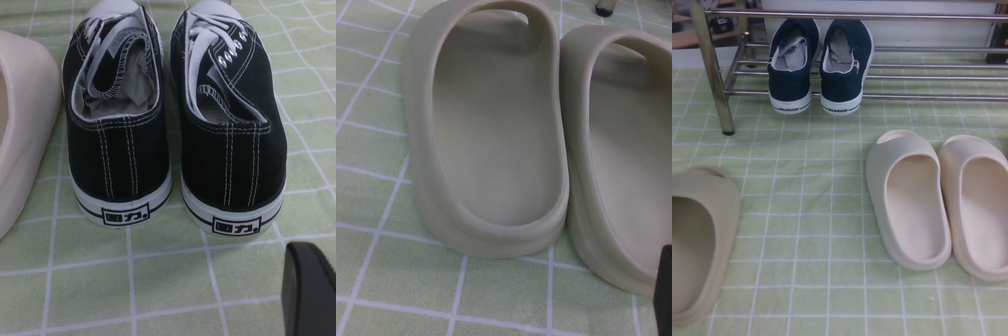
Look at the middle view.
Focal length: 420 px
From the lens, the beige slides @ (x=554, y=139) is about 26 cm away.
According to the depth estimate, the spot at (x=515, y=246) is 22 cm from the camera.
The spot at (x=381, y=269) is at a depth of 22 cm.
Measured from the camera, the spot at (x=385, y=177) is 26 cm away.
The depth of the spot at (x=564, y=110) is 28 cm.
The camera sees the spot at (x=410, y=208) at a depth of 24 cm.
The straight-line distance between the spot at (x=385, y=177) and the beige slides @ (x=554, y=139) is 10 cm.
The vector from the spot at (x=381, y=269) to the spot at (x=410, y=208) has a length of 4 cm.
